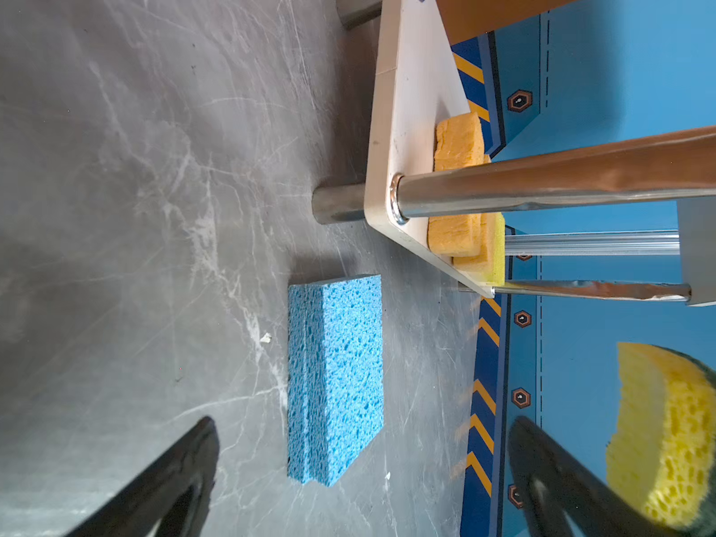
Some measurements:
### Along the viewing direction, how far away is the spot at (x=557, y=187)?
Roughly 0.142 m

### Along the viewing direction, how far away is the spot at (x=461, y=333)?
Roughly 0.641 m

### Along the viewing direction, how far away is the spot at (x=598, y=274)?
Roughly 0.800 m

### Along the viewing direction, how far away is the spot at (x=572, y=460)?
Roughly 0.073 m

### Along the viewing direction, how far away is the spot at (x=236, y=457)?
Roughly 0.170 m

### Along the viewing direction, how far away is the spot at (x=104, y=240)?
Roughly 0.117 m

